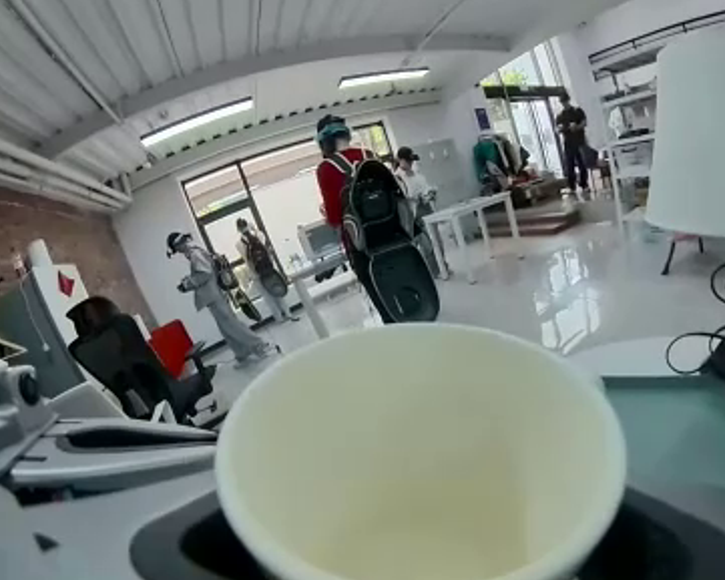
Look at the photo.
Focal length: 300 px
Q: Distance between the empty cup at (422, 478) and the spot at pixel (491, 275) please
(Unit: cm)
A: 298 cm
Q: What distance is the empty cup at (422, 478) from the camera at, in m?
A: 0.09 m
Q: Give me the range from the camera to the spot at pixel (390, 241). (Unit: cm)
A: 146 cm
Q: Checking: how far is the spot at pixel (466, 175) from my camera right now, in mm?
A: 4970 mm
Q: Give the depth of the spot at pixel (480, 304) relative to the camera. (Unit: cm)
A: 229 cm
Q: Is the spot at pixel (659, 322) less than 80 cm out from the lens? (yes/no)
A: No
